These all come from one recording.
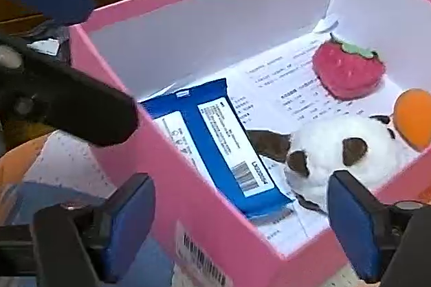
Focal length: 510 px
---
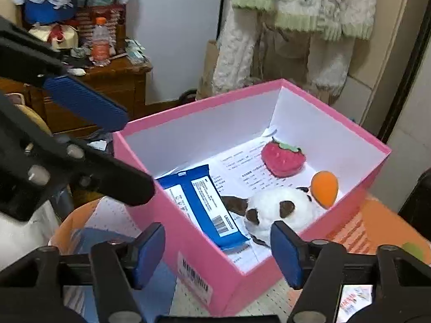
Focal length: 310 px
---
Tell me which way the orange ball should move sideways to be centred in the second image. Left.
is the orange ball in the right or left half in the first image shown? Right.
